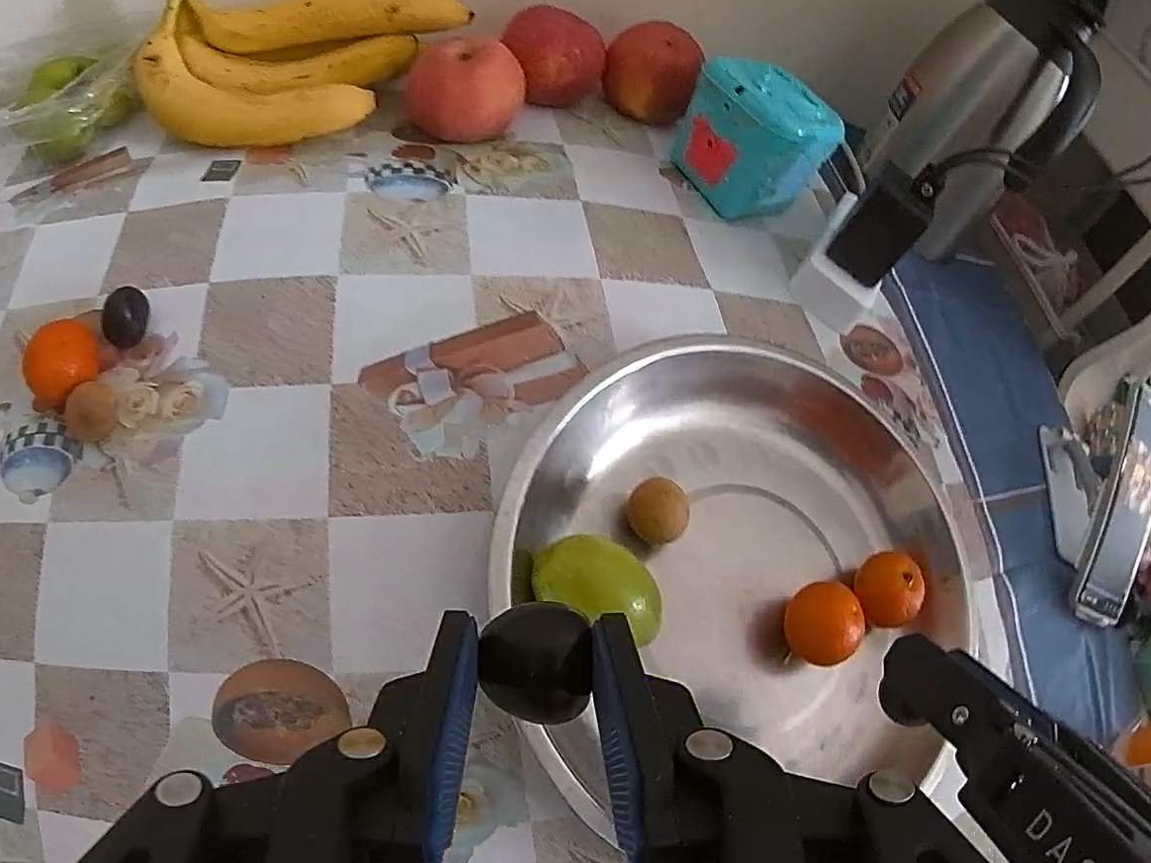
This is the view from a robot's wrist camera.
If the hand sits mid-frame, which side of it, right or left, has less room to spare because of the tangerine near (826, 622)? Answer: right
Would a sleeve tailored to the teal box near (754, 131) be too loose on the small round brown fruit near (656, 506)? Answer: yes
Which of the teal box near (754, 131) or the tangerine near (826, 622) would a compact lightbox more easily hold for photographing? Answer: the tangerine
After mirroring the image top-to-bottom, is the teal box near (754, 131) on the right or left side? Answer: right
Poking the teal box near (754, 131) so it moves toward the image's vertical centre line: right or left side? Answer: right
